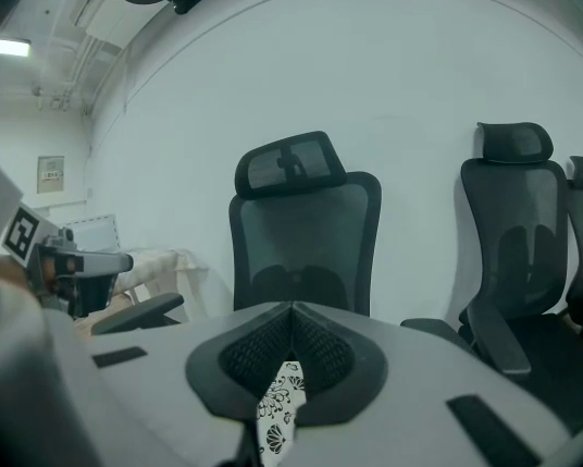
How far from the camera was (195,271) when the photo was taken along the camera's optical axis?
86.3 cm

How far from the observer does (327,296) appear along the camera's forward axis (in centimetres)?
44.4

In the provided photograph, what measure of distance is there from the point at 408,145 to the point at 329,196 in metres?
0.335

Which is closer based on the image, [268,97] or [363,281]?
[363,281]

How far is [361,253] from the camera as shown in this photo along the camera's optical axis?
429mm

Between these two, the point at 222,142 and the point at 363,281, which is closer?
the point at 363,281

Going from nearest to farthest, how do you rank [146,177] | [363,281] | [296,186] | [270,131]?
[363,281] → [296,186] → [270,131] → [146,177]

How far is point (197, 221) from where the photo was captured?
2.566 feet

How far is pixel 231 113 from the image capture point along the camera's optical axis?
607 mm

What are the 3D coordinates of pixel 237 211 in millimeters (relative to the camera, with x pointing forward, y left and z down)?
(598, 202, -81)

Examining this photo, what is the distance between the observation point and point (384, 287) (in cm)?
56.1

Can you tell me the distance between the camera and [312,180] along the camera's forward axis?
466mm

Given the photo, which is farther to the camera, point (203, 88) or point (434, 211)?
point (203, 88)

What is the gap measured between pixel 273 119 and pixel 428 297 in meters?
0.926

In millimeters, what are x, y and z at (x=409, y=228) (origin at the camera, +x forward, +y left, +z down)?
(492, -406, -16)

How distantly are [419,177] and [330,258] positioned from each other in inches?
16.00

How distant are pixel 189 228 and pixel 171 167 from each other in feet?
1.240

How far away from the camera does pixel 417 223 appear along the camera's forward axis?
1.576 ft

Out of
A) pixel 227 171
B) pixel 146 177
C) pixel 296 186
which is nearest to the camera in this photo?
pixel 296 186

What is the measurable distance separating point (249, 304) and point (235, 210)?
339mm

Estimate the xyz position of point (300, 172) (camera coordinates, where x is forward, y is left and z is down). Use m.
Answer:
(0.472, -0.027, -0.182)

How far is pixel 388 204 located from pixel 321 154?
0.288m

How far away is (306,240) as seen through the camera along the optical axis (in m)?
0.490
